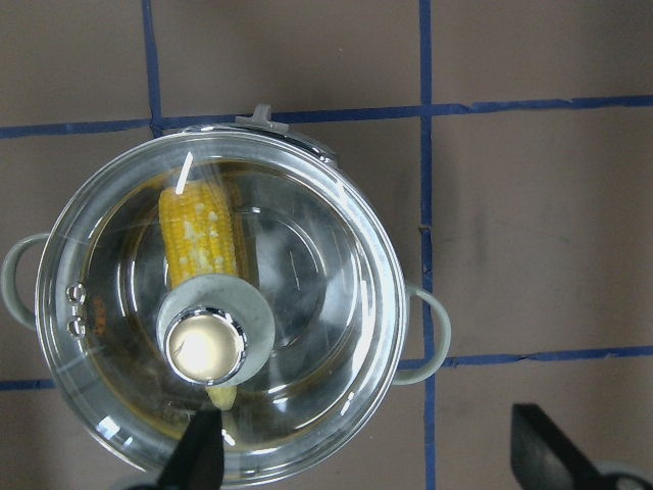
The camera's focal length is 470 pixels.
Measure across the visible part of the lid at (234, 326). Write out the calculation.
True size ~ 24.2 cm
Edge pixels: (115, 158), (327, 457)
Size in pixels = sqrt((327 - 115)**2 + (457 - 158)**2) = 367 px
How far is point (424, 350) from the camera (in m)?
0.46
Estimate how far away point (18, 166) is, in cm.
42.7
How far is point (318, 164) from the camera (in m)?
0.30
